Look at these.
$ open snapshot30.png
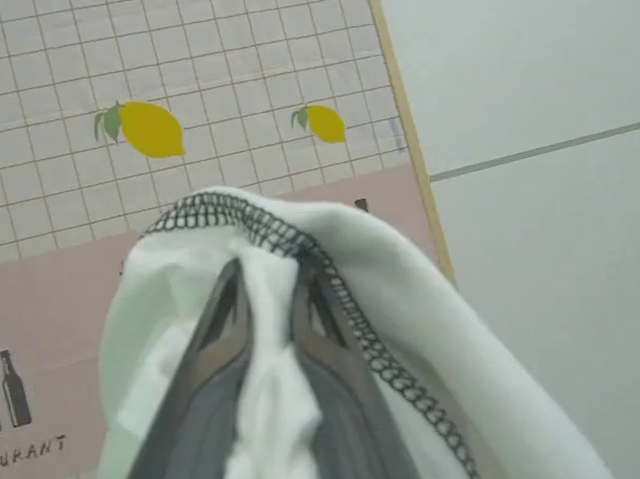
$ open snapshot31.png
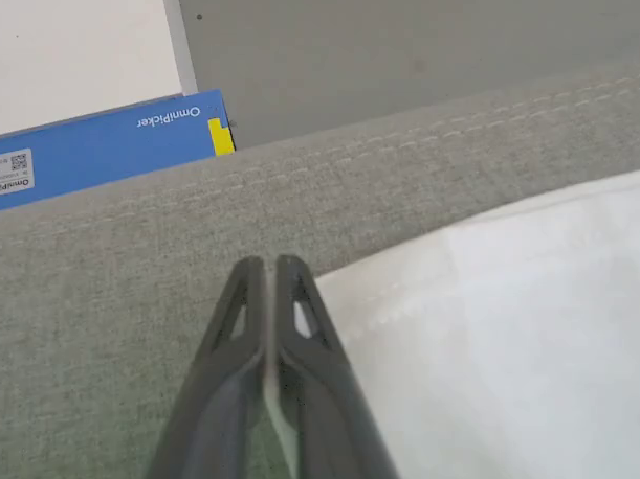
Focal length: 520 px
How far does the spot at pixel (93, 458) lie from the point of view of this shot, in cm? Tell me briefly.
Looks like 11.0 cm.
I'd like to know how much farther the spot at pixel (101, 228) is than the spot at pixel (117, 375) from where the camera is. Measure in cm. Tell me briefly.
2.1 cm.
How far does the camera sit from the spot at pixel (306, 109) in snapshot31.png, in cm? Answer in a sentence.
The depth is 53.6 cm.
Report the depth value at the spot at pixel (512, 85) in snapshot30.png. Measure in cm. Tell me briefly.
104.1 cm, roughly.
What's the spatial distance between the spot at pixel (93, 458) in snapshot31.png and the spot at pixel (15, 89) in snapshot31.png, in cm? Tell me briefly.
Close to 33.6 cm.
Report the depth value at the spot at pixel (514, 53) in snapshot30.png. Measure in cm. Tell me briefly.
Roughly 104.5 cm.
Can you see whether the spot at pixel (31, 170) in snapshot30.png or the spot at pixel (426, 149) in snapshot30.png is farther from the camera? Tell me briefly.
Looks like the spot at pixel (426, 149) in snapshot30.png.
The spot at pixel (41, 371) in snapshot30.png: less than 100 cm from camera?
yes
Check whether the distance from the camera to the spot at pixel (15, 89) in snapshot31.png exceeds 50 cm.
no
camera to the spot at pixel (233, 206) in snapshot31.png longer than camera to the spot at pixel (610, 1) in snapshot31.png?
no
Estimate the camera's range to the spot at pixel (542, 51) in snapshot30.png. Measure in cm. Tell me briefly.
106.2 cm, roughly.
